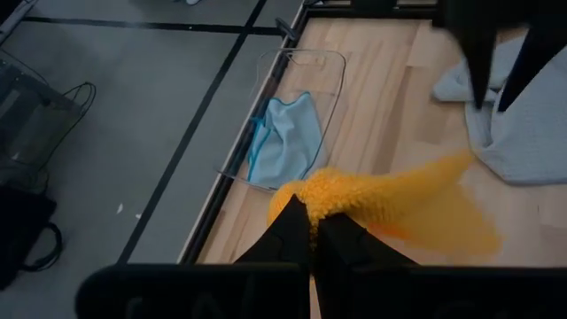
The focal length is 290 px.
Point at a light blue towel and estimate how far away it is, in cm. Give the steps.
Location: (286, 156)
Edges: (250, 148), (322, 134)
Span in pixels = sqrt((322 - 250)**2 + (148 - 134)**2) = 73 px
True span ~ 13.6 cm
Distance = focal length * true span / span in pixels = 290 * 13.6 / 73 = 54.0 cm
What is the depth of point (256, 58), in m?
1.992
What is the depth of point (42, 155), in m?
2.363
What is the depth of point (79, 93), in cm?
256.8
